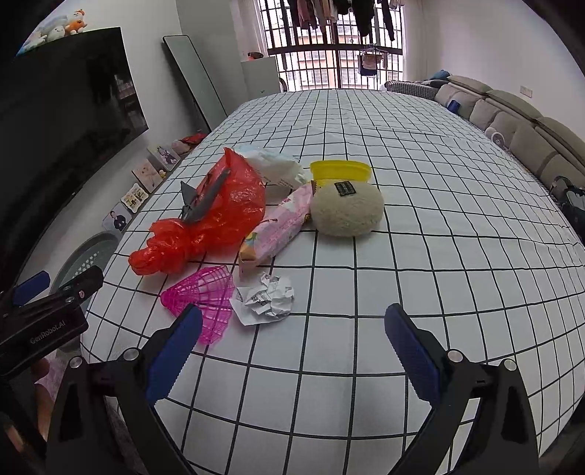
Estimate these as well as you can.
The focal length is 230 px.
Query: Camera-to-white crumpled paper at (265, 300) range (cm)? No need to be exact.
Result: 16 centimetres.
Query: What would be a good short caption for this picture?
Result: Gripper facing crumpled wrappers on tiles
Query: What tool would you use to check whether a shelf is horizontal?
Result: A spirit level
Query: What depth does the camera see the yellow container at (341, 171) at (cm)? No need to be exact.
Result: 23 centimetres.
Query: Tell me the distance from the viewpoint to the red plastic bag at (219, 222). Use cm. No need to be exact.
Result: 21 centimetres.
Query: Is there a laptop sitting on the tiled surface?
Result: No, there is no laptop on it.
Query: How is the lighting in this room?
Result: Bright, with light from the window
